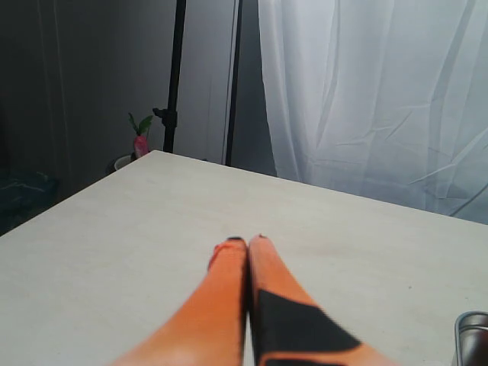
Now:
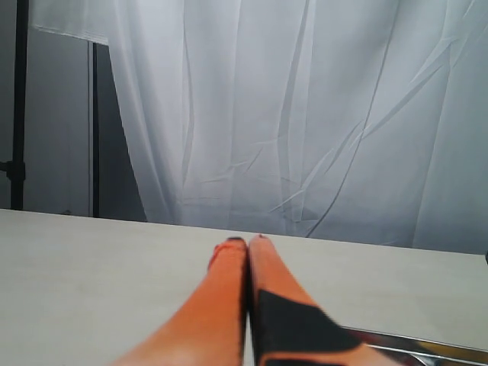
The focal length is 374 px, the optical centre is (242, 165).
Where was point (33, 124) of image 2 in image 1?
[181, 78]
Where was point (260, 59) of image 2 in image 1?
[423, 11]
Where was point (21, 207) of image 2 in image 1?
[172, 150]
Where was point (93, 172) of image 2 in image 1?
[228, 126]
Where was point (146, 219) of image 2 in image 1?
[276, 174]
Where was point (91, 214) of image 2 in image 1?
[223, 165]
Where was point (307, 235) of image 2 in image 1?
[452, 214]
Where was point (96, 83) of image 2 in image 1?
[238, 39]
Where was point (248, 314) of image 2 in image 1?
on the gripper
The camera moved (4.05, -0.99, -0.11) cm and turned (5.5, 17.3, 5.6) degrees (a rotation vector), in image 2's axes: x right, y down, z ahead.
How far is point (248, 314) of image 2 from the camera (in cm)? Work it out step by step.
Same point in image 1: it moves with the camera, so can't triangulate
Depth ≈ 10.9 cm
